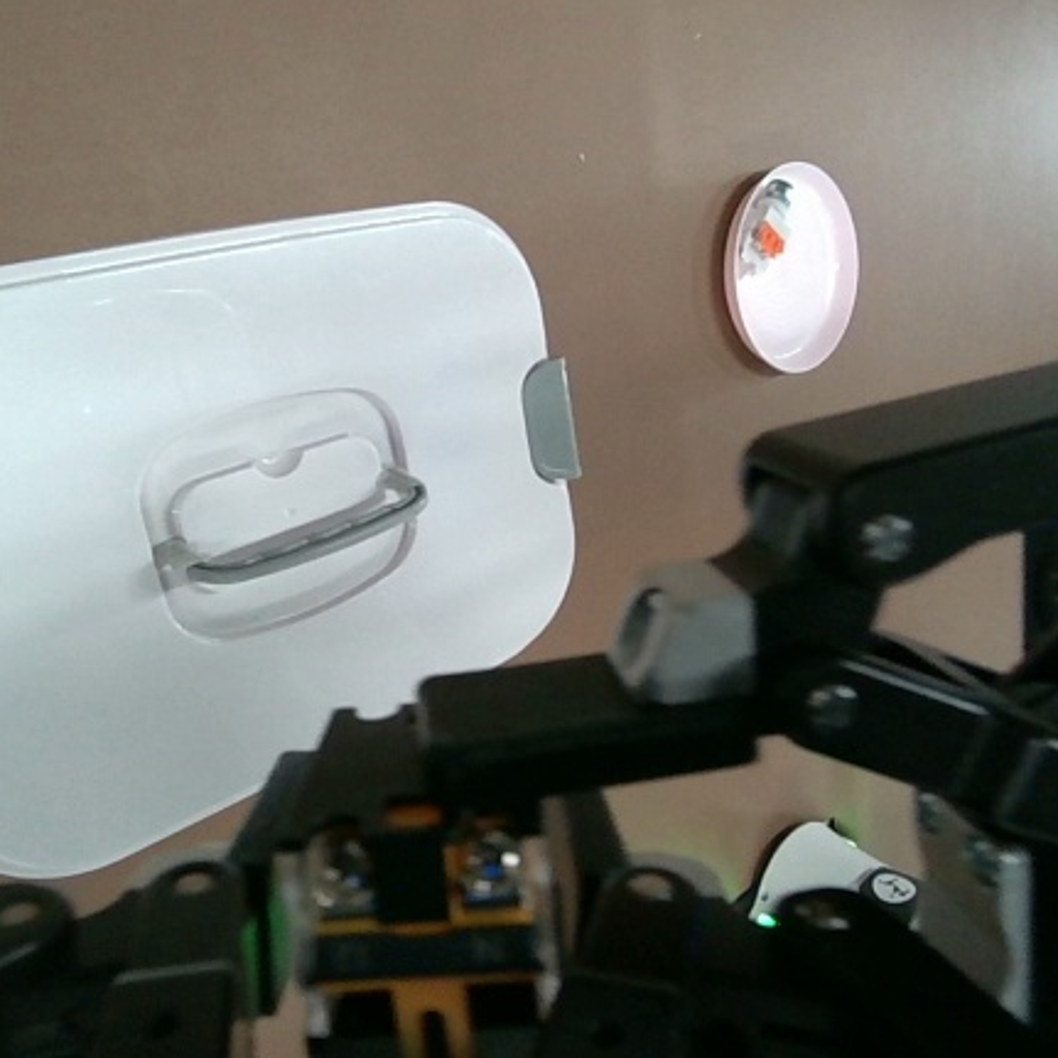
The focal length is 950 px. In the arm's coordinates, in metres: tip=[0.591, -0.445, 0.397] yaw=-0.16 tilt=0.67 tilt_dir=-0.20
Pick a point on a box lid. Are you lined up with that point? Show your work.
Box lid: at (173, 499)
Spot straight below the gripper: (62, 593)
Gap right in the picture ≈ 0.045 m
Gap up in the picture ≈ 0.032 m
Picture right, in the arm's axes = (cos(yaw), sin(yaw)) = (cos(-0.16), sin(-0.16)) = (0.987, -0.159)
Picture up, in the arm's axes = (-sin(yaw), cos(yaw)) = (0.159, 0.987)
Move = gap right · picture right + gap up · picture up = 0.045 · (0.987, -0.159) + 0.032 · (0.159, 0.987) = (0.050, 0.024) m
New position = tip + move = (0.591, -0.445) + (0.050, 0.024) = (0.641, -0.421) m
Distance to move = √(0.050² + 0.024²) = 0.055 m
Lined up (within 0.02 m)? 0.055 ≥ 0.02, so no
